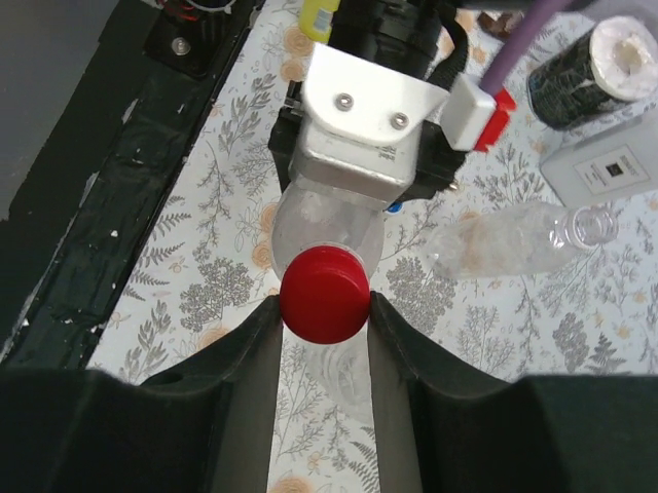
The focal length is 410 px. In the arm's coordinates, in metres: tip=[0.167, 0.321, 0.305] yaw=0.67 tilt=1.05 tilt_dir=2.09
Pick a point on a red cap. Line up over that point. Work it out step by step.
Red cap: at (325, 288)
Where the gripper would land: (325, 302)
Gap right in the picture ≈ -0.003 m
Gap up in the picture ≈ 0.004 m
Picture right, in the arm's axes = (cos(yaw), sin(yaw)) = (cos(0.67), sin(0.67)) = (0.784, 0.621)
Picture up, in the arm's axes = (-sin(yaw), cos(yaw)) = (-0.621, 0.784)
Move = gap right * picture right + gap up * picture up = -0.003 * (0.784, 0.621) + 0.004 * (-0.621, 0.784) = (-0.005, 0.001) m
New position = tip + move = (0.167, 0.321) + (-0.005, 0.001) = (0.162, 0.322) m
Length of the move = sqrt((-0.005)^2 + 0.001^2) = 0.005 m
Already lined up (within 0.02 m)? 0.005 < 0.02, so yes
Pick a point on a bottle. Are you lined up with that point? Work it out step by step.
Bottle: at (533, 236)
Where the gripper would land: (325, 302)
Gap right in the picture ≈ 0.201 m
Gap up in the picture ≈ 0.057 m
Picture right, in the arm's axes = (cos(yaw), sin(yaw)) = (cos(0.67), sin(0.67)) = (0.784, 0.621)
Picture up, in the arm's axes = (-sin(yaw), cos(yaw)) = (-0.621, 0.784)
Move = gap right * picture right + gap up * picture up = 0.201 * (0.784, 0.621) + 0.057 * (-0.621, 0.784) = (0.122, 0.170) m
New position = tip + move = (0.167, 0.321) + (0.122, 0.170) = (0.289, 0.491) m
Length of the move = sqrt(0.122^2 + 0.170^2) = 0.209 m
Lined up (within 0.02 m)? 0.209 >= 0.02, so no
